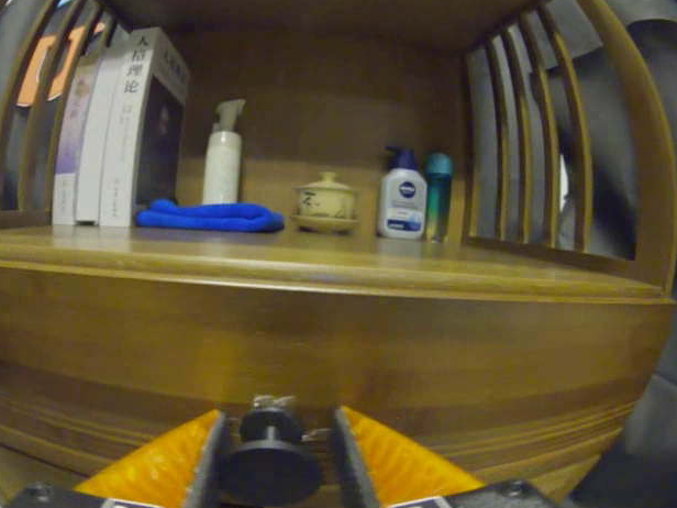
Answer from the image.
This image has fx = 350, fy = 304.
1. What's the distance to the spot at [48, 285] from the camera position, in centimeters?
10.9 centimeters
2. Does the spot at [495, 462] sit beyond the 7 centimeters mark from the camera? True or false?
True
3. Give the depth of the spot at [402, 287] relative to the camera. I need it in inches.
5.4 inches
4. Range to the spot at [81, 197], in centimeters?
29.0 centimeters
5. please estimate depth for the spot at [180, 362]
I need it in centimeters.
12.0 centimeters
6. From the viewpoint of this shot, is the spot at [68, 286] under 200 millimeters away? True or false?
True
